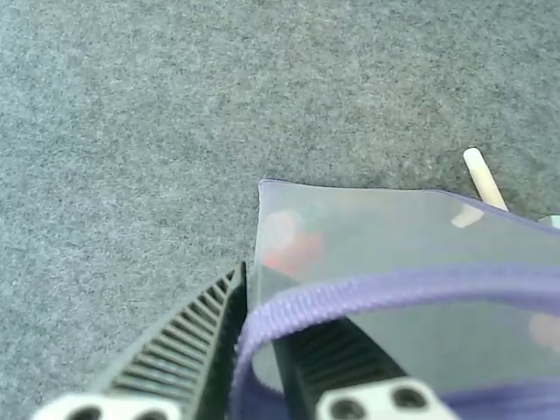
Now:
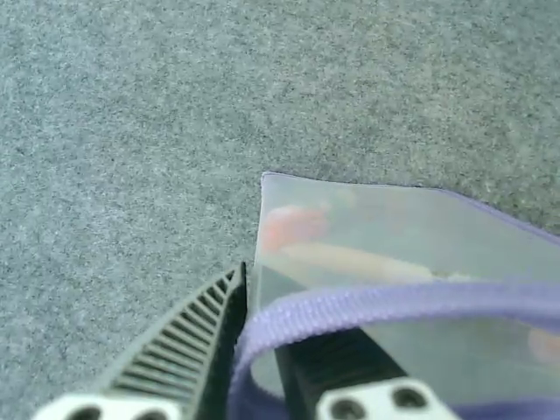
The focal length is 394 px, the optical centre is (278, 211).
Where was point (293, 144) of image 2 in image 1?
[237, 155]
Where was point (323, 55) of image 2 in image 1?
[252, 63]
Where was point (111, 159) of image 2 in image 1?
[59, 200]
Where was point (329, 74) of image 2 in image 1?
[261, 81]
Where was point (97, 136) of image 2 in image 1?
[41, 179]
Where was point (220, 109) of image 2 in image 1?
[160, 132]
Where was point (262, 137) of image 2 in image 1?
[206, 153]
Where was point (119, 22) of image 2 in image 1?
[46, 63]
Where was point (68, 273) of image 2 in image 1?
[33, 321]
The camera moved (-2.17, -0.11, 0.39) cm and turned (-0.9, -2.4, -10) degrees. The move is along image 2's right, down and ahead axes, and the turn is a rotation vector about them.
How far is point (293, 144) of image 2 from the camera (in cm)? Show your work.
Same point in image 1: (237, 155)
Lens distortion: small
Without the rotation = (237, 155) rotated by (0.9, 2.4, 10) degrees = (264, 144)
Disparity in x = 264 - 293 = -29 px
Pixels from centre = 264 - 278 = -14 px
Depth = (focal length * move right - pixels from centre * move ahead) / disparity = (394 * (-2.17) - (-14) * 0.39) / (-29) = (-854.98 - (-5.46)) / (-29) = -849.52 / (-29) = 29.3 cm
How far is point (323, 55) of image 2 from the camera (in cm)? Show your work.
Same point in image 1: (252, 63)
Lens distortion: small
Without the rotation = (252, 63) rotated by (0.9, 2.4, 10) degrees = (295, 55)
Disparity in x = 295 - 323 = -28 px
Pixels from centre = 295 - 278 = 17 px
Depth = (focal length * move right - pixels from centre * move ahead) / disparity = (394 * (-2.17) - 17 * 0.39) / (-28) = (-854.98 - 6.63) / (-28) = -861.61 / (-28) = 30.8 cm
